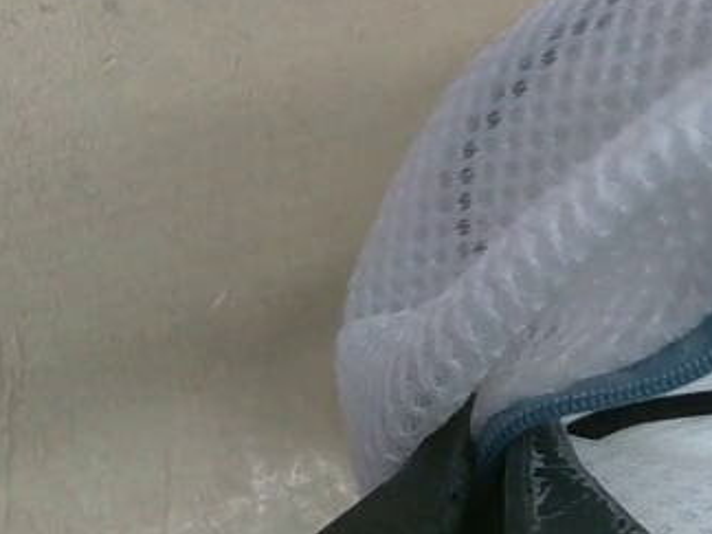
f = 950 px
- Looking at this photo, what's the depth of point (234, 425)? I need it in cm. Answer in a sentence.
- Point (234, 425) sits 23.6 cm from the camera.
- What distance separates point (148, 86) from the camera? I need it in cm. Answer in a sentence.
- In this image, the depth of point (148, 86) is roughly 22.7 cm.
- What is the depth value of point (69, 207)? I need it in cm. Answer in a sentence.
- From where the picture was taken, point (69, 207) is about 22.2 cm away.
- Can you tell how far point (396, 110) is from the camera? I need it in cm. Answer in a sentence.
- Looking through the camera, point (396, 110) is about 24.9 cm away.
